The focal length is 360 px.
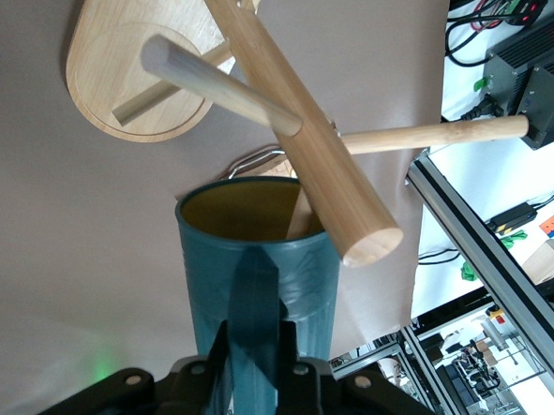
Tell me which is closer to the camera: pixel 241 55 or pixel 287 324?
pixel 287 324

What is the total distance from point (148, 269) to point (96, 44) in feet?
1.258

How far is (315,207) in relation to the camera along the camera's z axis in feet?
0.468

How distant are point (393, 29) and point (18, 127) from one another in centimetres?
40.5

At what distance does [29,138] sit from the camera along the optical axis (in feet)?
1.186

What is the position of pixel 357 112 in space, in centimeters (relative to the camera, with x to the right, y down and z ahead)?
(10.9, -12.7, 49.1)

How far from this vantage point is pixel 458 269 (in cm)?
127.0

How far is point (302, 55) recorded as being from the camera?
15.69 inches

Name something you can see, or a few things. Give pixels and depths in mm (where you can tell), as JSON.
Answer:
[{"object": "rack", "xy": [287, 101]}, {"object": "cup", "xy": [260, 270], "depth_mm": 135}]

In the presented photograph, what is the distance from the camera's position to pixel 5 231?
0.439m

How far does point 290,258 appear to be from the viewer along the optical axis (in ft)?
0.462

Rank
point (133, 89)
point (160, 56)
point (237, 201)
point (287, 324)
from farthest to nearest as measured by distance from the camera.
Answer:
point (133, 89) > point (237, 201) > point (287, 324) > point (160, 56)

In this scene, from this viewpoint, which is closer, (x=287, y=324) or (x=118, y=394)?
(x=118, y=394)

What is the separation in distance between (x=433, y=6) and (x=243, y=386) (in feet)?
1.452

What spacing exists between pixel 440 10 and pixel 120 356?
889 mm

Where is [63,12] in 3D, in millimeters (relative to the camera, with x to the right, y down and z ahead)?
(-171, -156, 294)

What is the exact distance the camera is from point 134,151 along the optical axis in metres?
0.417

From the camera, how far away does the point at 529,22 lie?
467mm
